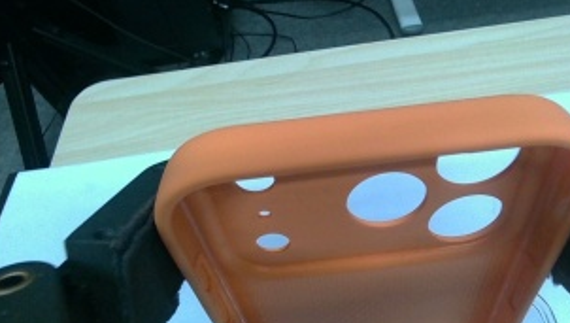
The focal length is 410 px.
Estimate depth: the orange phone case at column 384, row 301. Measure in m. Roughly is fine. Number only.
0.09
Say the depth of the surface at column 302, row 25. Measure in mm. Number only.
1357
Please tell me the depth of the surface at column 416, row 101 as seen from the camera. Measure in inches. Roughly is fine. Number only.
11
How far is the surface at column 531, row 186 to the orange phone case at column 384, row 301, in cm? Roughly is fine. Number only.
4
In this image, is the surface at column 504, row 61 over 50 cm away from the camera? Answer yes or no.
No
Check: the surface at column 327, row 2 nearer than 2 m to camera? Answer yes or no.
Yes
